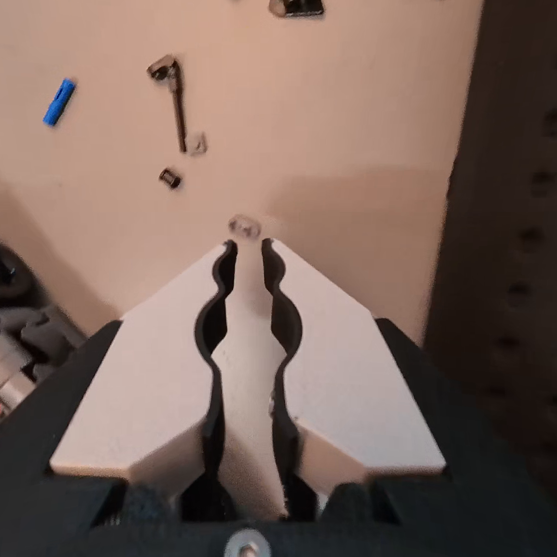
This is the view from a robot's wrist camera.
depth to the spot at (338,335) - 91 millimeters
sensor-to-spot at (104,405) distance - 71 millimeters
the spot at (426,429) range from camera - 71 millimeters
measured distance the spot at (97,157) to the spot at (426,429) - 188 millimeters
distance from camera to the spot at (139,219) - 192 millimeters
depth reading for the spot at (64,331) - 192 millimeters
